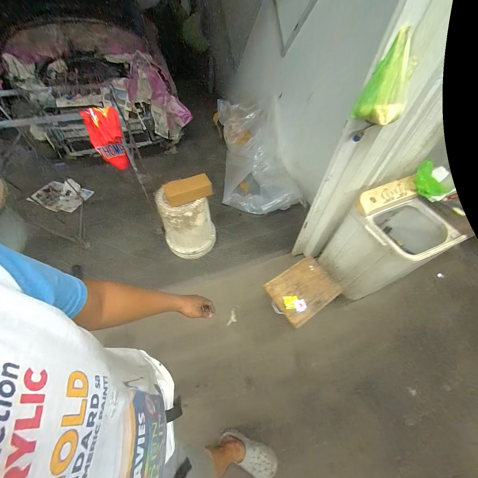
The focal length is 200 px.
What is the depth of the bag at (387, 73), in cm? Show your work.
Edges: (411, 26), (356, 119)
Actual span ≈ 36.4 cm
Span in the image = √((411 − 356)² + (119 − 26)²) = 108 px
Depth = focal length × actual span / span in the image = 200 × 36.4 / 108 = 67.4 cm
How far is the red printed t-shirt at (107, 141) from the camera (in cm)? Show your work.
Edges: (96, 107), (120, 169)
Actual span ≈ 38.4 cm
Span in the image = √((120 − 96)² + (169 − 107)²) = 66 px
Depth = focal length × actual span / span in the image = 200 × 38.4 / 66 = 116.4 cm
